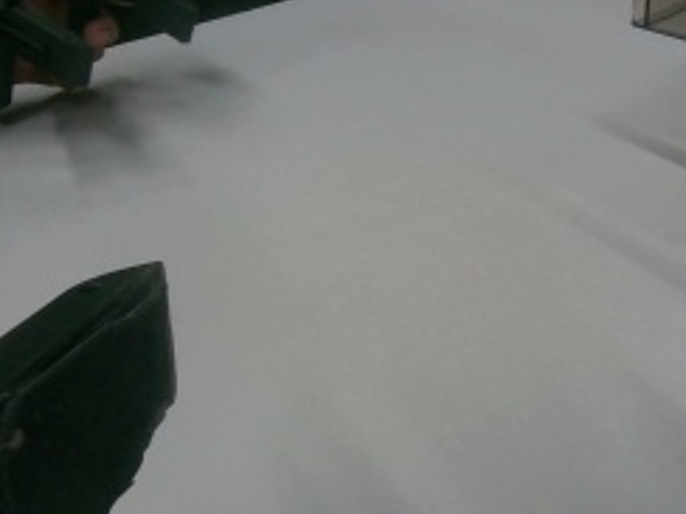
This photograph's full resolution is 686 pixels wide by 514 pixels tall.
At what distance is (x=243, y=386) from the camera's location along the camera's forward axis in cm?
20.8

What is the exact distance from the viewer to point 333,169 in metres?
0.311

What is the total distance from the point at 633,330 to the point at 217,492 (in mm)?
140

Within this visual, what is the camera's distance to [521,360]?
0.637ft

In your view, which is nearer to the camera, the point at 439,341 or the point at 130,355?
the point at 130,355

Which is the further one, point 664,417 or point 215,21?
point 215,21

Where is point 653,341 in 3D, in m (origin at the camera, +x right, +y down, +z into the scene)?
(0.101, 0.028, 0.190)

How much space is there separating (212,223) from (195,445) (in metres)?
0.123

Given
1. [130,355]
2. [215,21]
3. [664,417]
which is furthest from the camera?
[215,21]

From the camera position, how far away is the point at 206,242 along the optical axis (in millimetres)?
278

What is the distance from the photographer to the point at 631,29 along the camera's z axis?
15.67 inches

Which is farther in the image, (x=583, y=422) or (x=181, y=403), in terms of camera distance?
(x=181, y=403)

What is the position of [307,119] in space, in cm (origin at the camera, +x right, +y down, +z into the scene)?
(-2.0, -8.1, 36.3)

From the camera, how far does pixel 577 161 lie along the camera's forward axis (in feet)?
0.920

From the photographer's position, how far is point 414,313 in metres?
0.220

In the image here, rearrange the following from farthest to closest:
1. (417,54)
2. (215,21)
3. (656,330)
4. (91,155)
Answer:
(215,21), (417,54), (91,155), (656,330)

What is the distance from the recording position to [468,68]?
0.385 m

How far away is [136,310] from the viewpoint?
0.080 m

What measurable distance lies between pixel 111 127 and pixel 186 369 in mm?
231

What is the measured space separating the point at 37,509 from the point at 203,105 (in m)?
0.363

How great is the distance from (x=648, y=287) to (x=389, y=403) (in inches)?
4.02

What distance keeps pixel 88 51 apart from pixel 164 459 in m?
0.213

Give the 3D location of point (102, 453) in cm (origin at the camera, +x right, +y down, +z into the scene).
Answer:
(-2.8, 2.3, 7.5)
